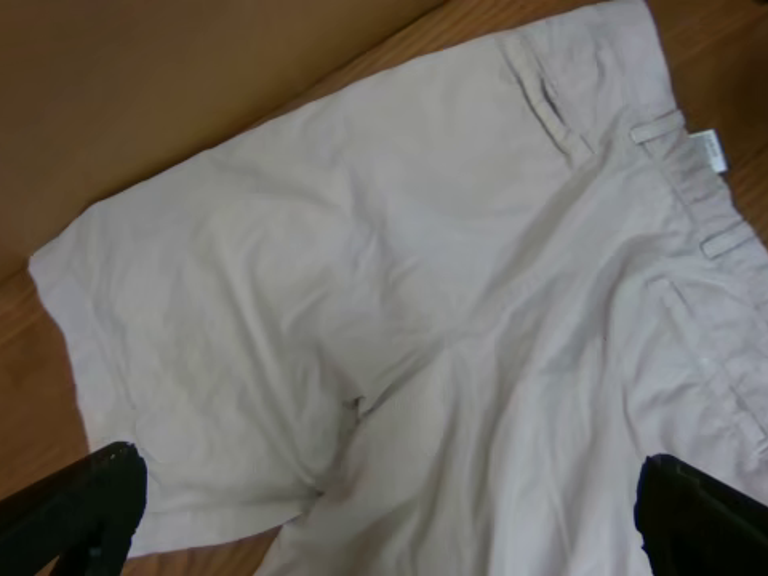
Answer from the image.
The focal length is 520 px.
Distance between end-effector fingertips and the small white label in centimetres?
44.9

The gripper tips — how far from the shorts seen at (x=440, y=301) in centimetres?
31.6

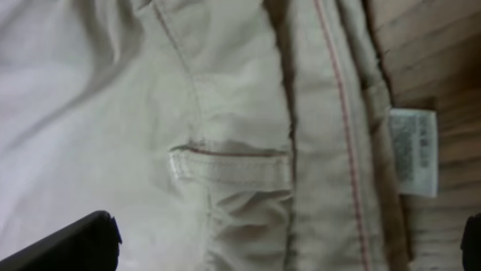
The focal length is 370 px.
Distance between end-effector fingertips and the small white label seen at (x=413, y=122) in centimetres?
7.2

